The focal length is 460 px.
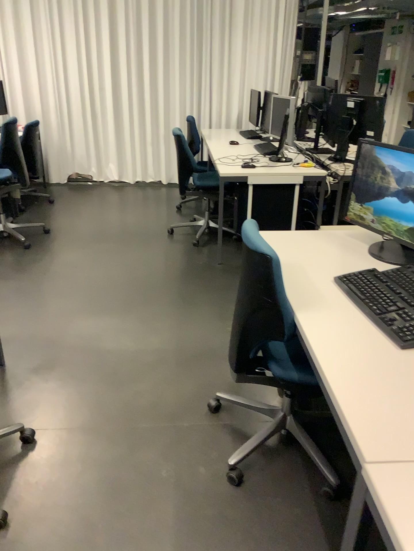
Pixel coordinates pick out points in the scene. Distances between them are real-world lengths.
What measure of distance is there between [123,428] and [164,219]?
114 inches

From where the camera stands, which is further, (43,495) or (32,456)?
(32,456)

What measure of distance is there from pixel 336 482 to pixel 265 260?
35.0 inches

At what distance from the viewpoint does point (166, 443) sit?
1928 millimetres

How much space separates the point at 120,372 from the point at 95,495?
74cm

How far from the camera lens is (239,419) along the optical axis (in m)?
2.06

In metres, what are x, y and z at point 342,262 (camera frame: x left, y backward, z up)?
(-0.55, -1.85, 0.03)

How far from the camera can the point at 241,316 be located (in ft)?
5.36

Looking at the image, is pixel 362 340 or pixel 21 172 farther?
pixel 21 172

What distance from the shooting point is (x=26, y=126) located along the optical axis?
12.7 ft

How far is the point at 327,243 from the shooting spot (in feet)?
6.72

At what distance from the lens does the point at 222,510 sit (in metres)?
1.64

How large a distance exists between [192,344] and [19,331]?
40.2 inches

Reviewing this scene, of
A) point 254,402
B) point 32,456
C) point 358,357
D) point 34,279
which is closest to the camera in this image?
point 358,357

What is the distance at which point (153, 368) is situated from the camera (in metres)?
2.40

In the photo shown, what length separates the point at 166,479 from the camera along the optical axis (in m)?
1.76

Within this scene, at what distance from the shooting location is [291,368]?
65.4 inches

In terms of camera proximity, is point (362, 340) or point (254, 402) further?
point (254, 402)

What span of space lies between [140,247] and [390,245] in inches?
95.4

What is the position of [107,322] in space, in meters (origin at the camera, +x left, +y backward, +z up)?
(0.60, -2.80, -0.33)

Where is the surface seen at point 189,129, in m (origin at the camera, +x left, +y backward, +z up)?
(0.14, -4.00, 1.22)

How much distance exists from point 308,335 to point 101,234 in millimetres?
3139

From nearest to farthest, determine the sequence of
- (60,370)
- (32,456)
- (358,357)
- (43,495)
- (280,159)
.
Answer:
(358,357) → (43,495) → (32,456) → (60,370) → (280,159)
